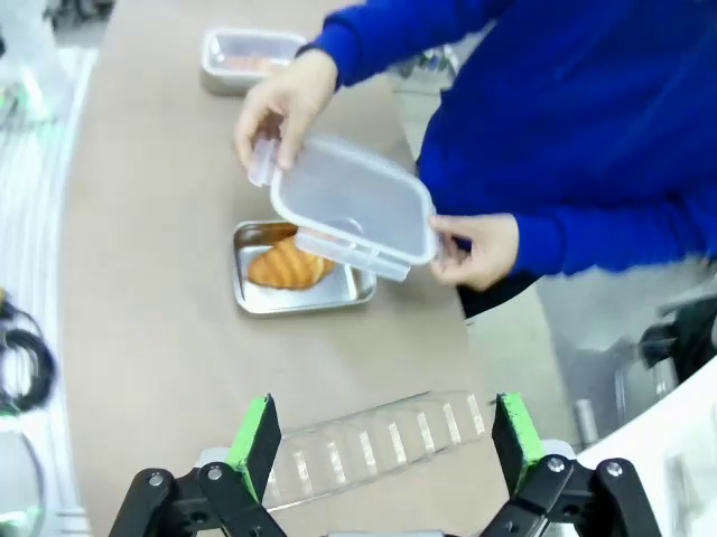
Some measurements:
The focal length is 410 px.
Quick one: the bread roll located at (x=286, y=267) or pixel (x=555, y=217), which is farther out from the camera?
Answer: the bread roll located at (x=286, y=267)
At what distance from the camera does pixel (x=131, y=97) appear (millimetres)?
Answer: 582mm
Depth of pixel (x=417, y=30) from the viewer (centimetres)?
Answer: 41.5cm
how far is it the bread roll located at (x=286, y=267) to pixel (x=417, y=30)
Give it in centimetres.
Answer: 34.4cm
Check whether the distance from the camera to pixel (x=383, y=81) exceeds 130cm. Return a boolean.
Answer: false
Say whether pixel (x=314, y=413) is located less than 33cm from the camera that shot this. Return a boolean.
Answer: false
